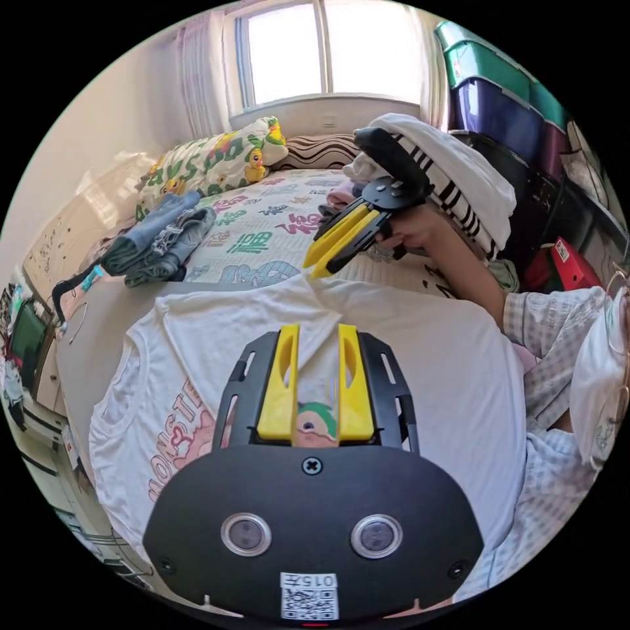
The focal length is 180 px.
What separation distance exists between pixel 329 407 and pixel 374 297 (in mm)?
206

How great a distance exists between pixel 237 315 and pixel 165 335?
0.181 m

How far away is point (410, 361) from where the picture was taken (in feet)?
0.824

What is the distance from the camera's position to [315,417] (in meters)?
0.217

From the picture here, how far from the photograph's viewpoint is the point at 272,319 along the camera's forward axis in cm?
30.9

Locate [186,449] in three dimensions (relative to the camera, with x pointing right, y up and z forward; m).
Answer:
(-0.196, -0.192, 0.192)

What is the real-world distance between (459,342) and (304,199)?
0.732m

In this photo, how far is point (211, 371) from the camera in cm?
26.3

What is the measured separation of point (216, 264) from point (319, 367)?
41.4 cm

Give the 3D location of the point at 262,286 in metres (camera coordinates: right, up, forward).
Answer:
(-0.117, 0.074, 0.384)

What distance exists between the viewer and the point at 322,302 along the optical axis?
1.051ft

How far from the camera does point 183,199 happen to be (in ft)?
1.442

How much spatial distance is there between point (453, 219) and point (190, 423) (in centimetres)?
64.3

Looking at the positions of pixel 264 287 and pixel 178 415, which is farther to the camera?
pixel 264 287

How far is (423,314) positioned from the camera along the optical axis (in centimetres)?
29.8

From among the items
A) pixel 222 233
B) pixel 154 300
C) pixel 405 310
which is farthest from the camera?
pixel 222 233

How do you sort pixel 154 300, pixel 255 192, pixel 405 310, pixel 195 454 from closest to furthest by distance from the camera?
pixel 195 454, pixel 405 310, pixel 154 300, pixel 255 192

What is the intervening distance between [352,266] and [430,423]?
0.337 metres

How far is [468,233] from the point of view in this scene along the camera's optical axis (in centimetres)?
31.1

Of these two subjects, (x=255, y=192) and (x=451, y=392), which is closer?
(x=451, y=392)

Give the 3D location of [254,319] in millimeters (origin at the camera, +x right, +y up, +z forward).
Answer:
(-110, 3, 313)

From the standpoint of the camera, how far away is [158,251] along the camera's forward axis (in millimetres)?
355

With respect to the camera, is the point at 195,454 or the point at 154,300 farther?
the point at 154,300
